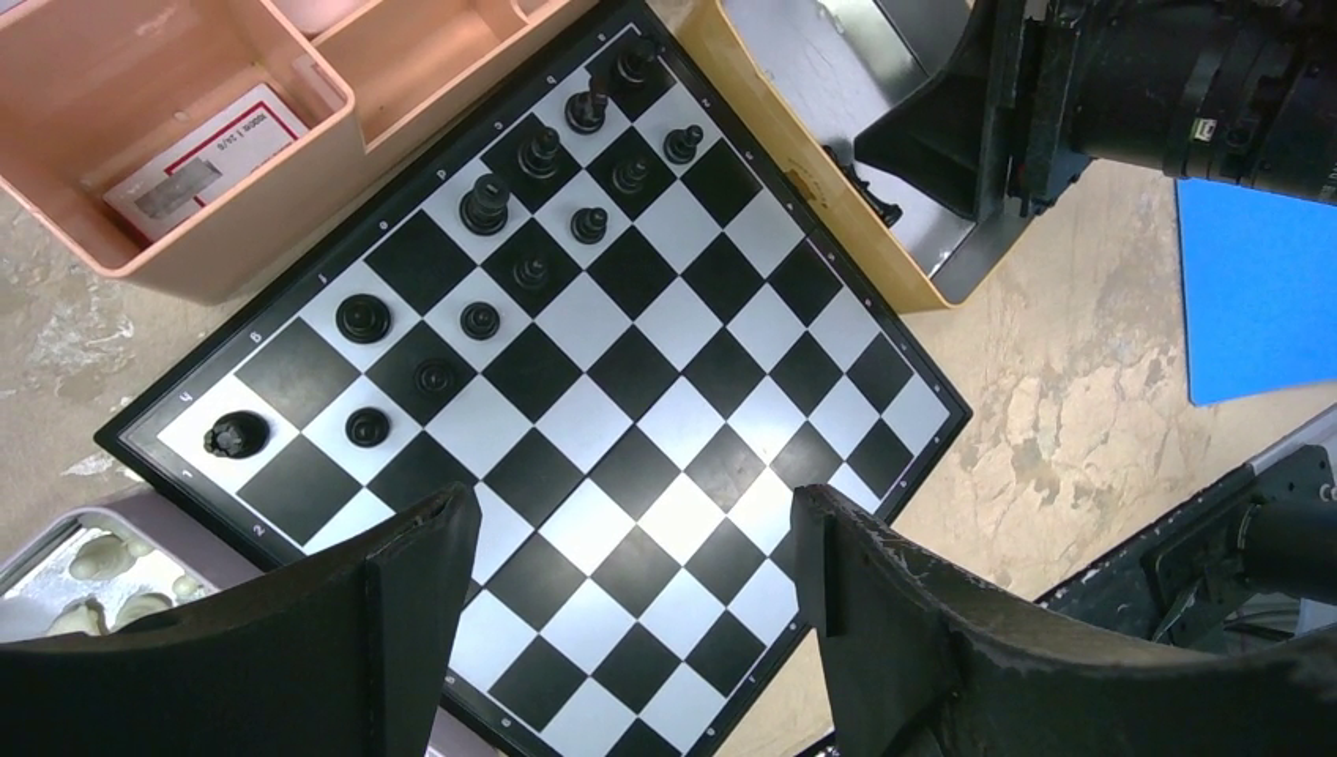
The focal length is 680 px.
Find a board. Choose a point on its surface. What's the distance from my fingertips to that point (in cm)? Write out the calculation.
Where the fingertips would meet: pixel (642, 499), depth ~ 14.8 cm
Board: pixel (703, 374), depth ~ 31.7 cm
Ahead = object depth - fingertip depth = 31.7 - 14.8 = 16.9 cm
Right of the fingertips ~ 2.0 cm
Down from the fingertips ~ -3.0 cm
Straight-line distance = sqrt(ahead**2 + right**2 + down**2) = sqrt(16.9**2 + 2.0**2 + (-3.0)**2) = 17.3 cm
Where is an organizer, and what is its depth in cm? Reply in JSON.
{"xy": [123, 70], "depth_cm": 21.2}
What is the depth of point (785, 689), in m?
0.35
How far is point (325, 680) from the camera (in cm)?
8.2
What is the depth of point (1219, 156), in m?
0.22
